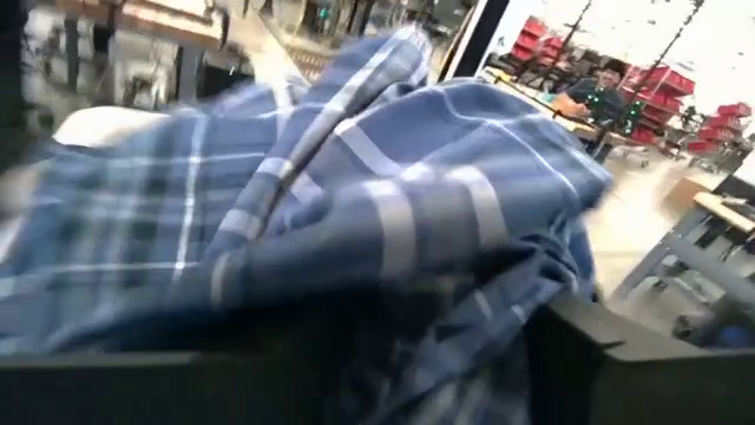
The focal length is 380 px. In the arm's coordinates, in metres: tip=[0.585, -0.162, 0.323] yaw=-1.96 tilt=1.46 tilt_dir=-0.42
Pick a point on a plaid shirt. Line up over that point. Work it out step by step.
Plaid shirt: at (473, 272)
Where the gripper would land: (413, 278)
Error right in the image ≈ 0.002 m
Error up in the image ≈ -0.026 m
Image right, in the arm's axes = (cos(yaw), sin(yaw)) = (cos(-1.96), sin(-1.96)) = (-0.379, -0.925)
Image up, in the arm's axes = (-sin(yaw), cos(yaw)) = (0.925, -0.379)
Move = error right × image right + error up × image up = 0.002 × (-0.379, -0.925) + (-0.026) × (0.925, -0.379) = (-0.025, 0.008) m
Target = tip + move = (0.585, -0.162) + (-0.025, 0.008) = (0.560, -0.154) m
Distance to move = √((-0.025)² + 0.008²) = 0.026 m
Lined up before moving (within 0.02 m)? 0.026 ≥ 0.02, so no
